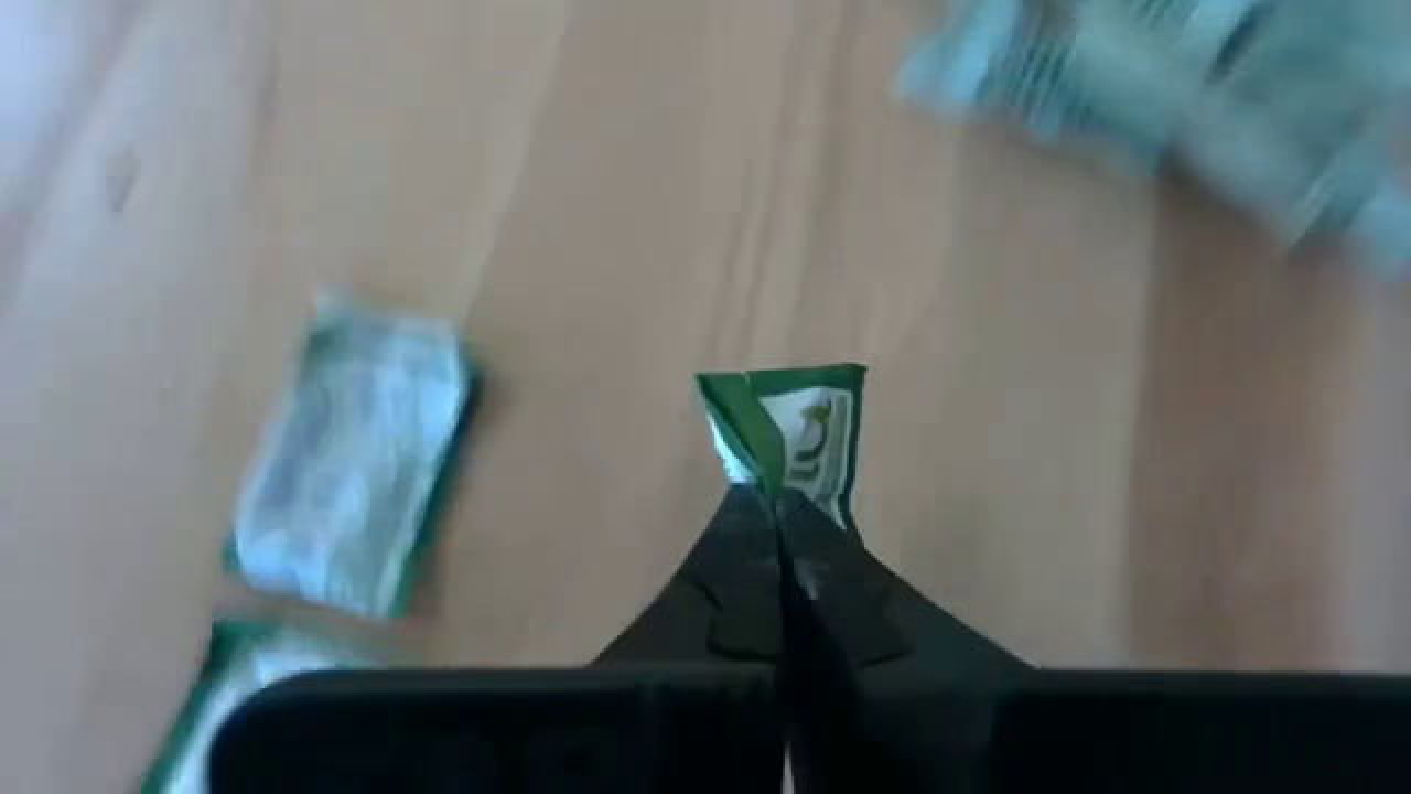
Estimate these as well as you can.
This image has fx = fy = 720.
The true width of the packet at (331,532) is 3.4 cm.
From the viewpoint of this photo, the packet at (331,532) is 13.0 cm away.
